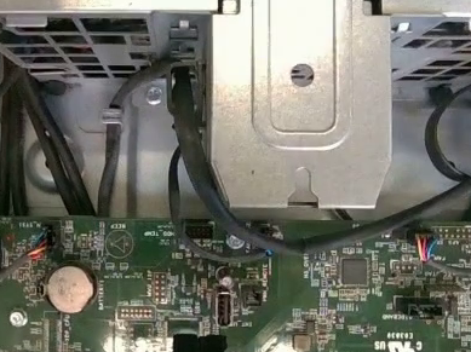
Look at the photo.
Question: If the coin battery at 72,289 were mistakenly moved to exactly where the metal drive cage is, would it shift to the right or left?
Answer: Right

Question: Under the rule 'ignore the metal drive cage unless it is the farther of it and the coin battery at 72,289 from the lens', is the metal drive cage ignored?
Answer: Yes

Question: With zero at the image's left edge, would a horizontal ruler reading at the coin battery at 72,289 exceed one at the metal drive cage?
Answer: No

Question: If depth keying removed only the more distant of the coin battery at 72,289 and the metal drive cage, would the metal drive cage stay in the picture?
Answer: Yes

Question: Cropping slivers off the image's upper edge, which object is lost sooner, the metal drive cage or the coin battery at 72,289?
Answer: The metal drive cage

